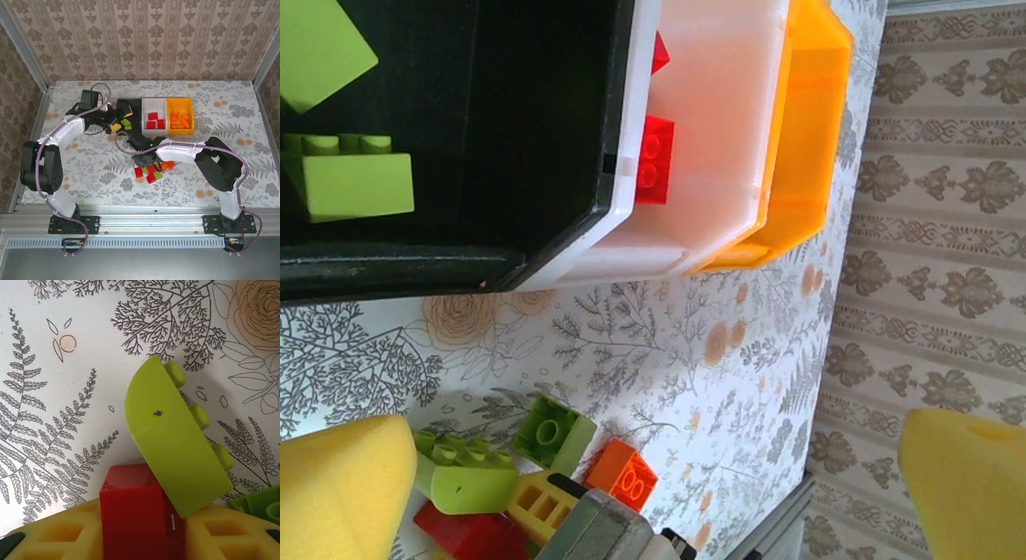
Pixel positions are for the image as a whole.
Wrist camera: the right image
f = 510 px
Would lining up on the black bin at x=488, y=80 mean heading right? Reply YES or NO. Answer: NO
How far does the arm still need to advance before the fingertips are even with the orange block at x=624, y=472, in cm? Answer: Close to 15.5 cm.
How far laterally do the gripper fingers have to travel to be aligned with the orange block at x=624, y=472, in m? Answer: Something like 0.017 m to the left.
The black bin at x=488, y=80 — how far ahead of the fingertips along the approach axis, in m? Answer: Approx. 0.143 m.
